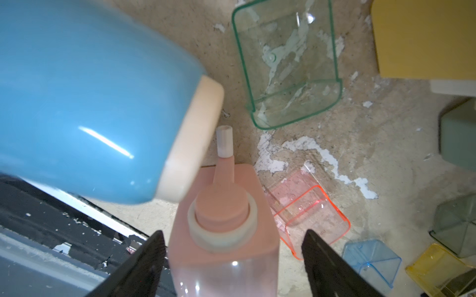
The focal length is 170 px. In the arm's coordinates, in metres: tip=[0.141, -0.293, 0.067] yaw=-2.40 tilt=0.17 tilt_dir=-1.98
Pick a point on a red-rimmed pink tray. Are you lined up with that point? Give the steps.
Red-rimmed pink tray: pixel (309, 213)
Where the gripper would land: (236, 239)
Gap right in the picture ≈ 0.086 m
Gap up in the picture ≈ -0.047 m (as if seen from straight overhead; perspective puts the point's pixel above the landing spot)
Picture right, in the arm's axes = (cos(yaw), sin(yaw)) = (cos(-2.40), sin(-2.40)) = (-0.737, -0.675)
Picture up, in the arm's axes = (-sin(yaw), cos(yaw)) = (0.675, -0.737)
Move = gap right · picture right + gap up · picture up = 0.086 · (-0.737, -0.675) + (-0.047) · (0.675, -0.737) = (-0.095, -0.023) m
Target = tip + move = (0.141, -0.293) + (-0.095, -0.023) = (0.046, -0.316) m
Distance to move = √((-0.095)² + (-0.023)²) = 0.098 m
Lined up (within 0.02 m)? 0.098 ≥ 0.02, so no
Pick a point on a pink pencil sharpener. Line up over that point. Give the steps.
Pink pencil sharpener: pixel (224, 246)
Where the gripper would land: (236, 239)
Gap right in the picture ≈ -0.009 m
Gap up in the picture ≈ 0.020 m (as if seen from straight overhead; perspective puts the point's pixel below the landing spot)
Picture right, in the arm's axes = (cos(yaw), sin(yaw)) = (cos(-2.40), sin(-2.40)) = (-0.737, -0.675)
Picture up, in the arm's axes = (-sin(yaw), cos(yaw)) = (0.675, -0.737)
Move = gap right · picture right + gap up · picture up = -0.009 · (-0.737, -0.675) + 0.020 · (0.675, -0.737) = (0.020, -0.009) m
Target = tip + move = (0.141, -0.293) + (0.020, -0.009) = (0.161, -0.302) m
Distance to move = √(0.020² + (-0.009)²) = 0.022 m
Lined up before moving (within 0.02 m)? 0.022 ≥ 0.02, so no
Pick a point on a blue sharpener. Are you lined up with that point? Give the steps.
Blue sharpener: pixel (90, 102)
Where the gripper would land: (236, 239)
Gap right in the picture ≈ -0.037 m
Gap up in the picture ≈ 0.078 m
Picture right, in the arm's axes = (cos(yaw), sin(yaw)) = (cos(-2.40), sin(-2.40)) = (-0.737, -0.675)
Picture up, in the arm's axes = (-sin(yaw), cos(yaw)) = (0.675, -0.737)
Move = gap right · picture right + gap up · picture up = -0.037 · (-0.737, -0.675) + 0.078 · (0.675, -0.737) = (0.080, -0.033) m
Target = tip + move = (0.141, -0.293) + (0.080, -0.033) = (0.221, -0.326) m
Distance to move = √(0.080² + (-0.033)²) = 0.087 m
Lined up (within 0.02 m)? 0.087 ≥ 0.02, so no
